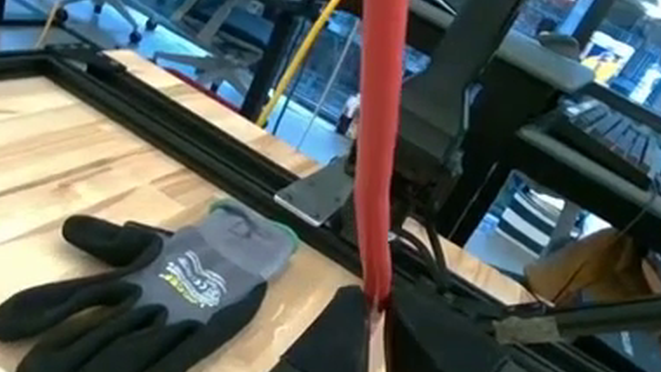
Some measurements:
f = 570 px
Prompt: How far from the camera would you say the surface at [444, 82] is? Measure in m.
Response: 0.45 metres.

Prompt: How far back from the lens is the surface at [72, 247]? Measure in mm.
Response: Close to 374 millimetres.

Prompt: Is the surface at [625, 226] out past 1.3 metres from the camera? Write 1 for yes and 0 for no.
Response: 0

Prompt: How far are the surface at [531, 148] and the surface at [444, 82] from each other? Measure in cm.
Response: About 40 centimetres, straight-line.

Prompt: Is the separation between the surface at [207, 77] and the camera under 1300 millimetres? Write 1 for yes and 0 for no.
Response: 0

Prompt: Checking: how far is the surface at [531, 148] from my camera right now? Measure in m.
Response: That's 0.80 metres.

